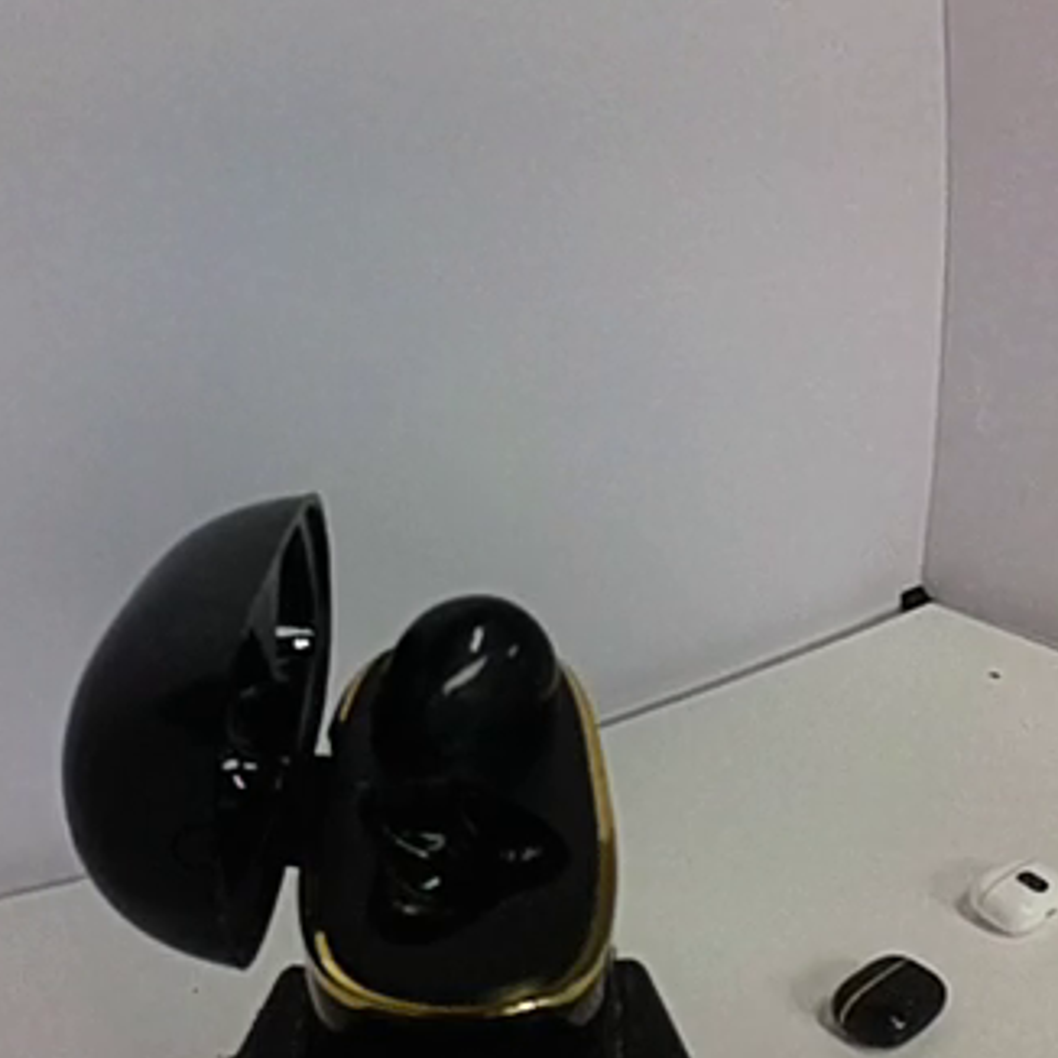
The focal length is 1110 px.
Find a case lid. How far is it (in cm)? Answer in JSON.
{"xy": [196, 715], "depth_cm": 8.5}
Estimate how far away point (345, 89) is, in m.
0.594
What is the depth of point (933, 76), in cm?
86.6
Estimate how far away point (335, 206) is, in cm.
60.7
